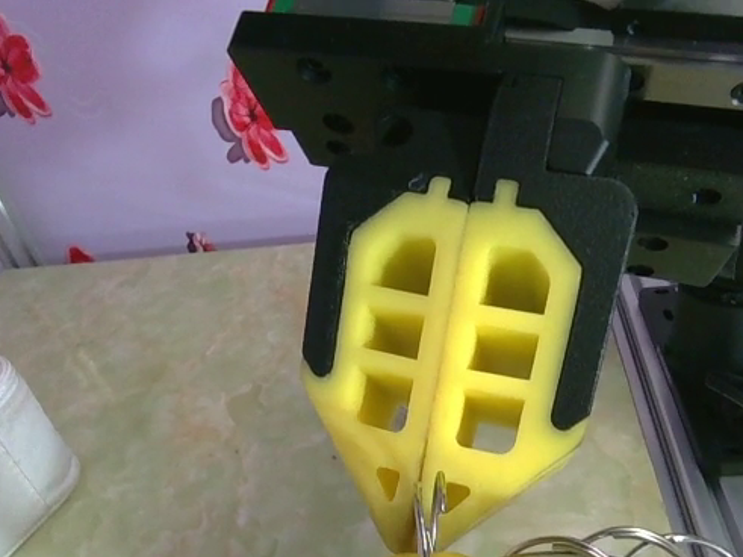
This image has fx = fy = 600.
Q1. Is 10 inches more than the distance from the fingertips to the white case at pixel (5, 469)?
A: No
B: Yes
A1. A

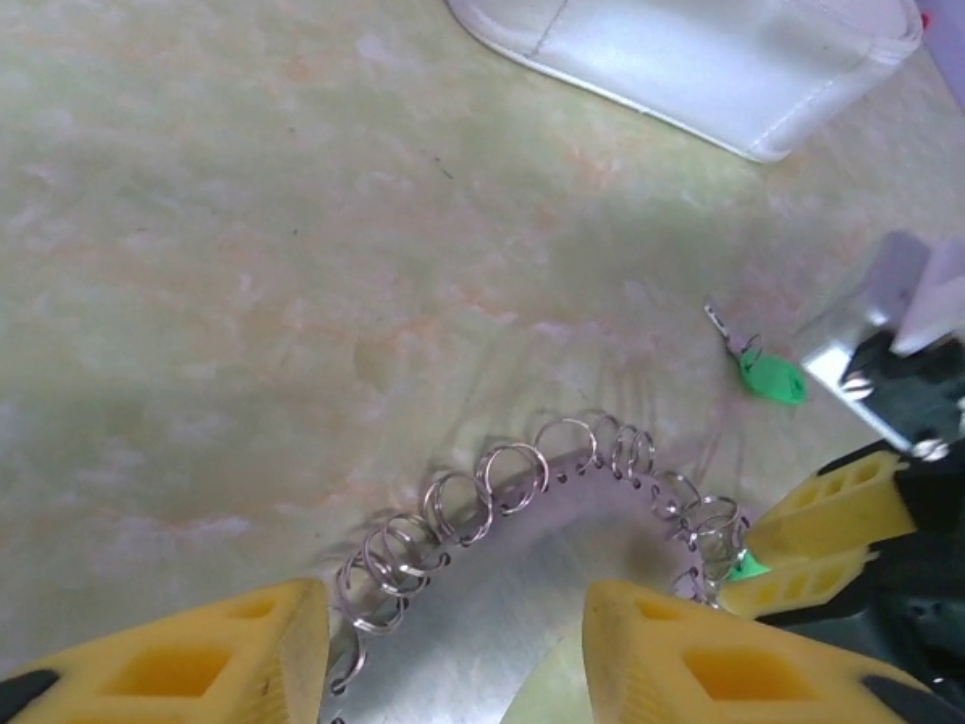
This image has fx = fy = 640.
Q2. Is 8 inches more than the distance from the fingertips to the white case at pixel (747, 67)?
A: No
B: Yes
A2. A

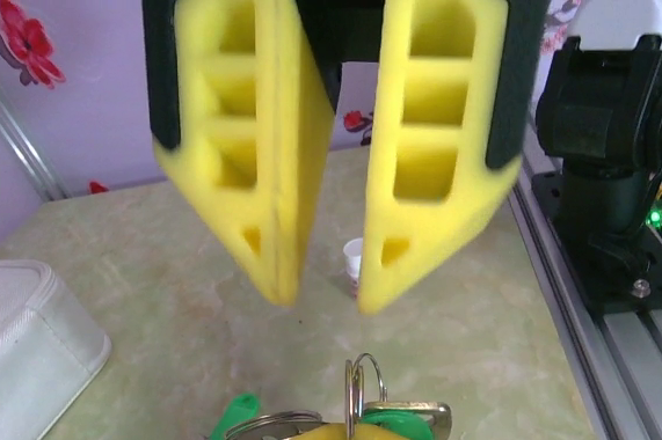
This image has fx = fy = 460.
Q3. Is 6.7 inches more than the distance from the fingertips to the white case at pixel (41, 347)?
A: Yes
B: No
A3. B

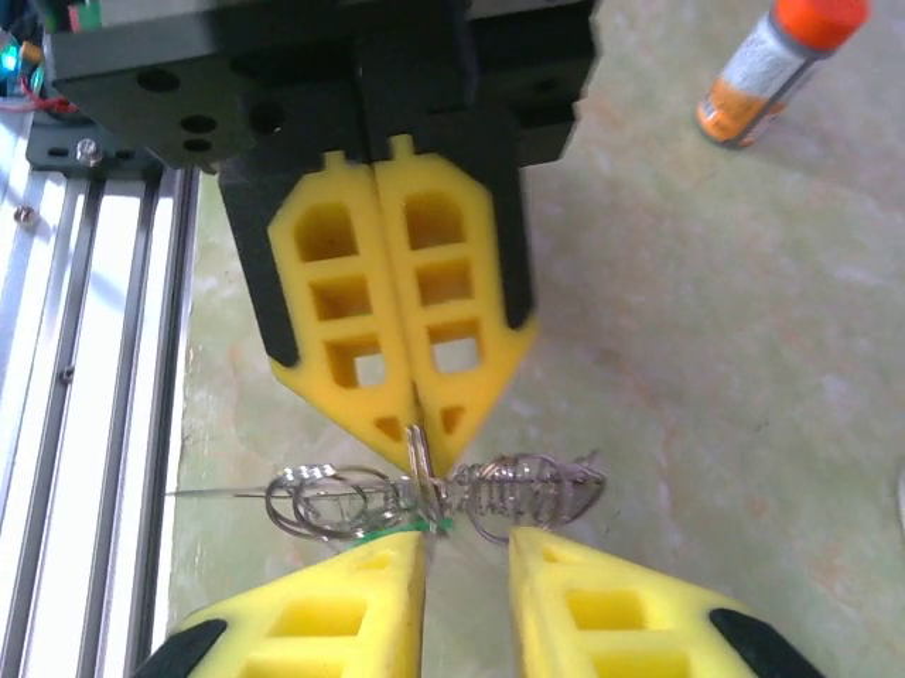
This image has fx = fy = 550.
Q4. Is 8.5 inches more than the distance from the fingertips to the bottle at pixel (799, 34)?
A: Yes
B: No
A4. B

